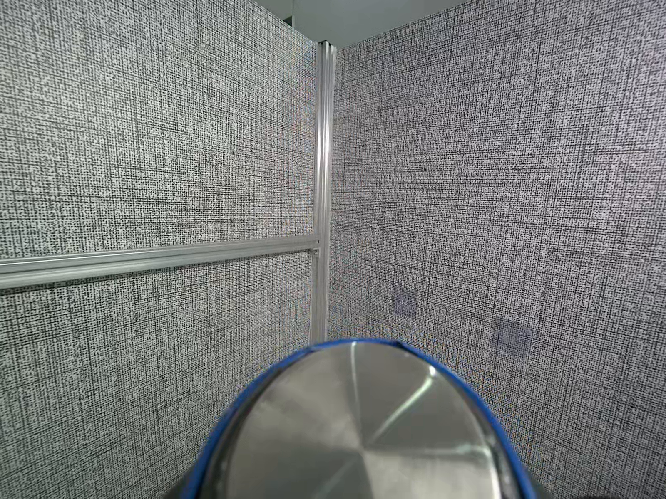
Determine the distance from the surface at [267, 465] to the surface at [216, 234]. Measure in cm.
58.4 centimetres
If I'm looking through this camera, how far away is the surface at [188, 290] in cm?
57.1 centimetres
How much distance separates the camera from the surface at [216, 234] in cm?
59.8 centimetres
Would you say the surface at [267, 465] is behind the surface at [429, 119], depth-wise, from the camera's view?
no
What's the camera depth reading for the surface at [625, 56] in cm?
39.3 centimetres
